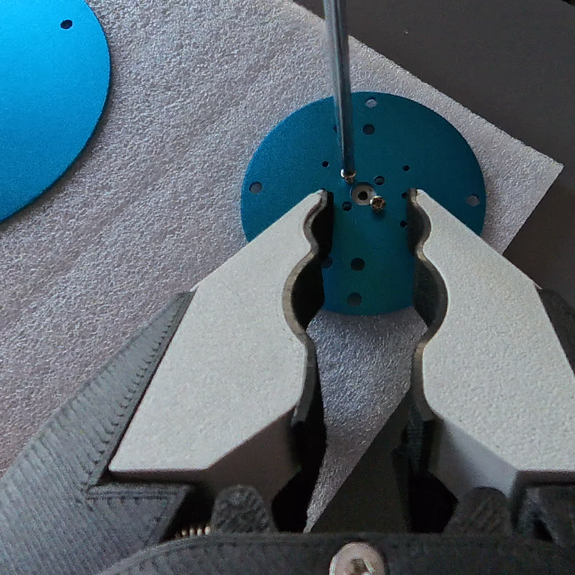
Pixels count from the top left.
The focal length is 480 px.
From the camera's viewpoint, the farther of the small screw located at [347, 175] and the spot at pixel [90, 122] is the spot at pixel [90, 122].
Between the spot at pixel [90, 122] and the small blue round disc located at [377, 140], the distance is 4 in.
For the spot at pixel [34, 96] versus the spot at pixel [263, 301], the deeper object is the spot at pixel [34, 96].
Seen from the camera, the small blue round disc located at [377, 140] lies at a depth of 6 in.
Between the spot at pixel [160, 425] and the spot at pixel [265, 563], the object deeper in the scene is the spot at pixel [160, 425].
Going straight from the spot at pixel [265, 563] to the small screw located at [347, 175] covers 5 in.
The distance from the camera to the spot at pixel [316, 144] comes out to 6 in.
